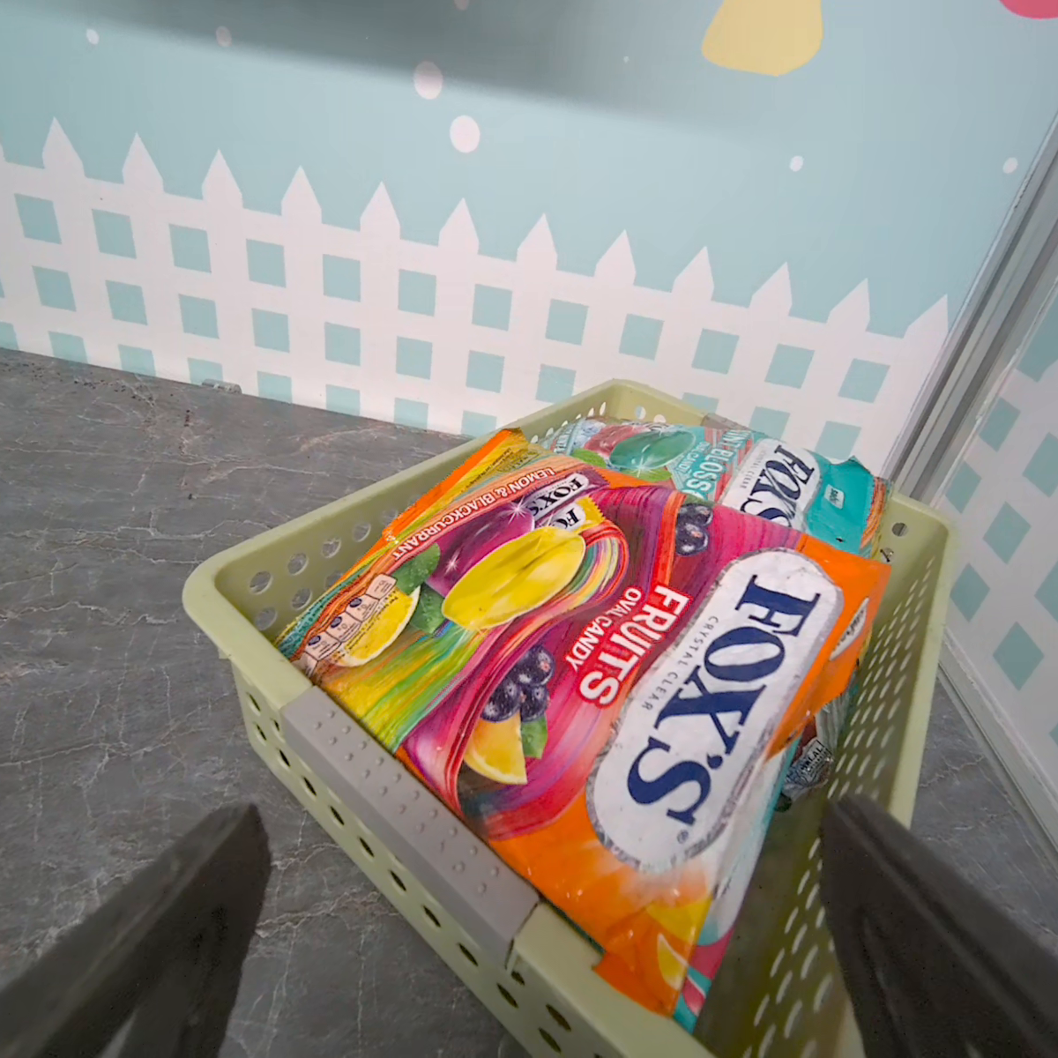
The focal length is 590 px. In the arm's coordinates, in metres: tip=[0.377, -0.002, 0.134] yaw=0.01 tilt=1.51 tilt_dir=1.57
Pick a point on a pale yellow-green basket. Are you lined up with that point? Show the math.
Pale yellow-green basket: at (555, 1004)
Where the gripper would land if it went straight down: below the picture
Gap right in the picture ≈ 0.010 m
Gap up in the picture ≈ 0.002 m
Picture right, in the arm's axes = (cos(yaw), sin(yaw)) = (cos(0.01), sin(0.01)) = (1.000, 0.010)
Picture up, in the arm's axes = (-sin(yaw), cos(yaw)) = (-0.010, 1.000)
Move = gap right * picture right + gap up * picture up = 0.010 * (1.000, 0.010) + 0.002 * (-0.010, 1.000) = (0.010, 0.002) m
New position = tip + move = (0.377, -0.002) + (0.010, 0.002) = (0.387, 0.000) m
Length of the move = sqrt(0.010^2 + 0.002^2) = 0.010 m
Lined up (within 0.02 m)? 0.010 < 0.02, so yes
